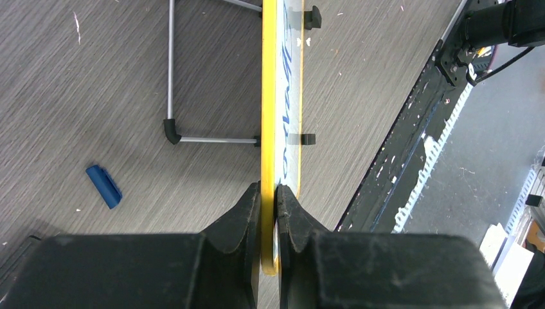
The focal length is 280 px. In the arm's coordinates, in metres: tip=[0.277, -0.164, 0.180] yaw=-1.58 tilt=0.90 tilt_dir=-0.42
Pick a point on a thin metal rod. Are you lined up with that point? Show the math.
Thin metal rod: pixel (171, 64)
Going straight down, the gripper lands at: (199, 162)
Gap right in the picture: about -0.028 m
Gap up in the picture: about 0.099 m
Picture right, in the arm's axes = (cos(yaw), sin(yaw)) = (cos(-1.58), sin(-1.58)) = (-0.009, -1.000)
Picture up, in the arm's axes = (-sin(yaw), cos(yaw)) = (1.000, -0.009)
Move = gap right * picture right + gap up * picture up = -0.028 * (-0.009, -1.000) + 0.099 * (1.000, -0.009) = (0.099, 0.027) m
Target = tip + move = (0.277, -0.164) + (0.099, 0.027) = (0.376, -0.137) m
Distance to move = sqrt(0.099^2 + 0.027^2) = 0.103 m
Lined up (within 0.02 m)? 0.103 >= 0.02, so no
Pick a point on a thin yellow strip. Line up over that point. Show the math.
Thin yellow strip: pixel (269, 31)
Going straight down, the gripper lands at: (199, 162)
Gap right in the picture: about -0.010 m, after correcting for the viewing angle (in raw pixels, the point is right of the landing spot)
Gap up in the picture: about 0.073 m
Picture right, in the arm's axes = (cos(yaw), sin(yaw)) = (cos(-1.58), sin(-1.58)) = (-0.009, -1.000)
Picture up, in the arm's axes = (-sin(yaw), cos(yaw)) = (1.000, -0.009)
Move = gap right * picture right + gap up * picture up = -0.010 * (-0.009, -1.000) + 0.073 * (1.000, -0.009) = (0.073, 0.009) m
Target = tip + move = (0.277, -0.164) + (0.073, 0.009) = (0.350, -0.155) m
Distance to move = sqrt(0.073^2 + 0.009^2) = 0.074 m
Already lined up (within 0.02 m)? 0.074 >= 0.02, so no
